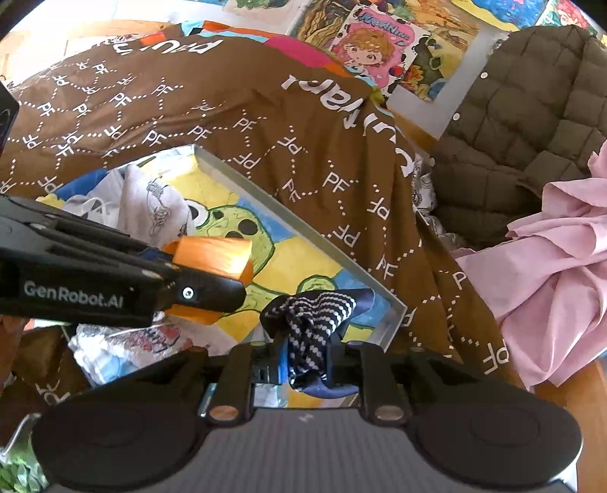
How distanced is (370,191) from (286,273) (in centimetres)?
15.8

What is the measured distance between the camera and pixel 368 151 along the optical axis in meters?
0.382

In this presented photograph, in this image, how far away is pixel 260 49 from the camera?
17.48 inches

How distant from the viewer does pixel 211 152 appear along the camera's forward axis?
371 mm

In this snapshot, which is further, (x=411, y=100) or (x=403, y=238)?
(x=411, y=100)

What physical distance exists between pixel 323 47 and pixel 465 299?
869 millimetres

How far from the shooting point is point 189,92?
15.05 inches

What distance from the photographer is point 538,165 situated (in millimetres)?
320

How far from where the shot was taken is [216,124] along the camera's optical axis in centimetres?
38.6

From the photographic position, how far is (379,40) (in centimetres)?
65.6

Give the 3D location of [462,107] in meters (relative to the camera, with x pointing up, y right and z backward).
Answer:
(0.362, 0.359, -0.505)

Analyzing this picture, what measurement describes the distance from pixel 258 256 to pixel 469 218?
0.390 m

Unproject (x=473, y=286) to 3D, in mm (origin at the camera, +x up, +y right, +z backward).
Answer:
(-26, 180, -267)

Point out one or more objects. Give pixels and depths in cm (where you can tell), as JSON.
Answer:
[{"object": "shallow box", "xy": [296, 228], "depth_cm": 31.8}, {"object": "orange ribbon", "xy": [213, 258]}]

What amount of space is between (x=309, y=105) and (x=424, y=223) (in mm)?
265

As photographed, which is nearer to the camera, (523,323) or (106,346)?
(106,346)

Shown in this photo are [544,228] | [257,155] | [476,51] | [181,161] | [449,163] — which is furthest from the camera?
[476,51]

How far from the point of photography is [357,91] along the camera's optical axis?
1.434 feet
